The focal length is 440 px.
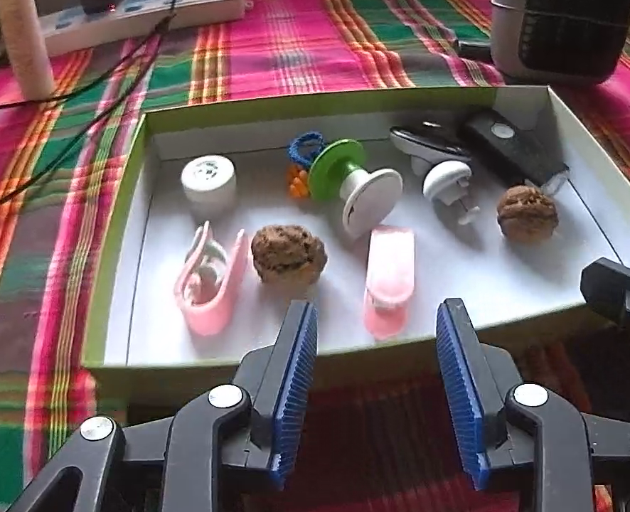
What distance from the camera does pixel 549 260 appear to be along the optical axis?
18.8 centimetres

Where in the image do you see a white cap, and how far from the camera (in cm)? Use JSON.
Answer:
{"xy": [210, 180], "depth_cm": 20.2}

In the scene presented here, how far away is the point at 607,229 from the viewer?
0.632 feet

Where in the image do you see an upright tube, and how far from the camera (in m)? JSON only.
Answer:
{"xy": [19, 16], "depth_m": 0.244}

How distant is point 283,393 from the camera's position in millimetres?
87

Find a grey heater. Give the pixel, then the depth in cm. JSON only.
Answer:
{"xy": [564, 8], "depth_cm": 23.4}

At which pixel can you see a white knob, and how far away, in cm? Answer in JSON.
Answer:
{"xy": [446, 183], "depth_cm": 19.5}

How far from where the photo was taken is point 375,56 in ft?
1.002

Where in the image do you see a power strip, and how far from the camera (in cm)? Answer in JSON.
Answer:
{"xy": [148, 12], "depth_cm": 34.7}

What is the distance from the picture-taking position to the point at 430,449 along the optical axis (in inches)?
5.65

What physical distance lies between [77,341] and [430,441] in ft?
0.495

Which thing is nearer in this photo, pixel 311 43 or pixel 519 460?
pixel 519 460

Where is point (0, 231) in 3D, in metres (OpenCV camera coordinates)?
(-0.191, -0.007, 0.214)

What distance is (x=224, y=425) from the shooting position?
0.257ft

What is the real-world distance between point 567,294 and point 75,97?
0.361 m

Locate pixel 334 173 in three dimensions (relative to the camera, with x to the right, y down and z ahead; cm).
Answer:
(0.9, -3.8, 19.9)

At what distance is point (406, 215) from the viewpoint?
20.9 centimetres

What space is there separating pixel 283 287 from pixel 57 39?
1.214 ft

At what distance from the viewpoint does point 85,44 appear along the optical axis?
0.356m

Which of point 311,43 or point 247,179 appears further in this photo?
point 311,43

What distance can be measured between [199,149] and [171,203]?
37 millimetres

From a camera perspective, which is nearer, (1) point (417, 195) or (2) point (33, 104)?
(1) point (417, 195)
